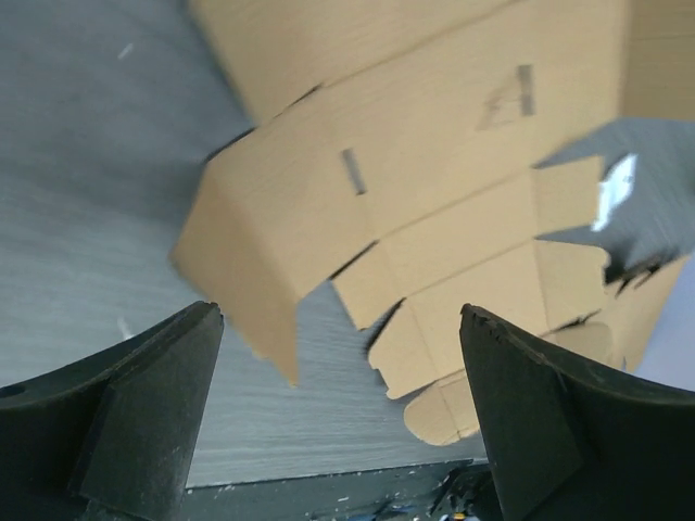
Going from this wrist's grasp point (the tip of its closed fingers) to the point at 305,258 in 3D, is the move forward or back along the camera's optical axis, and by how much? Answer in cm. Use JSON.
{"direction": "forward", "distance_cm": 9.3}

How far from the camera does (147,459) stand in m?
0.10

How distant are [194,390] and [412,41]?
184 mm

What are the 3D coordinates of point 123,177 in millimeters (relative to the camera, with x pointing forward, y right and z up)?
(171, -91, 34)

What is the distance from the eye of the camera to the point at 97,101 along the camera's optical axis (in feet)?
0.51

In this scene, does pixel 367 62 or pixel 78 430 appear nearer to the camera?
pixel 78 430

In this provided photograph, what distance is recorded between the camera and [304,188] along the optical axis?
0.22m

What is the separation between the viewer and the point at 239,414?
0.27 meters

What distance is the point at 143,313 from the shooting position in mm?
201

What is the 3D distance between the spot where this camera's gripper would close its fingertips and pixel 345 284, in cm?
11.9

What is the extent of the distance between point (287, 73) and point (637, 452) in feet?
0.60

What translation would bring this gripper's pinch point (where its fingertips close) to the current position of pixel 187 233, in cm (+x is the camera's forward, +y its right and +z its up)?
(3.5, -6.6, 3.1)

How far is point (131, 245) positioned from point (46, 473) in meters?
0.14

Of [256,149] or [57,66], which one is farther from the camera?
[256,149]

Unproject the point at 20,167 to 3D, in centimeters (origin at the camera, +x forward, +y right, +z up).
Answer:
(15.0, -11.7, 3.4)

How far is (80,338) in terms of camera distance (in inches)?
7.46

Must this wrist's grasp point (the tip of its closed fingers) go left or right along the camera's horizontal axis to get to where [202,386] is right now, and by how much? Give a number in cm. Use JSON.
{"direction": "left", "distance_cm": 4.2}

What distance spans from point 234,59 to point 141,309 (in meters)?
0.12

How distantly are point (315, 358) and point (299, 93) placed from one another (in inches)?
6.56

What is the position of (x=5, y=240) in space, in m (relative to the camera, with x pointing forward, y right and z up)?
(0.157, -0.128, 0.008)

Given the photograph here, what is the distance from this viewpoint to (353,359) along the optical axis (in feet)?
1.01

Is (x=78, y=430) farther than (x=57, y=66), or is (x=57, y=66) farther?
(x=57, y=66)

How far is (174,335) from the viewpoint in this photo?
0.367 ft

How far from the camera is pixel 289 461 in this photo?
1.043 ft

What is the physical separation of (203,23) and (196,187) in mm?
65

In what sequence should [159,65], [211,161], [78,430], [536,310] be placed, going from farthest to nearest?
1. [536,310]
2. [211,161]
3. [159,65]
4. [78,430]

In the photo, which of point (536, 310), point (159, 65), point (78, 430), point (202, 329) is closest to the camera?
point (78, 430)
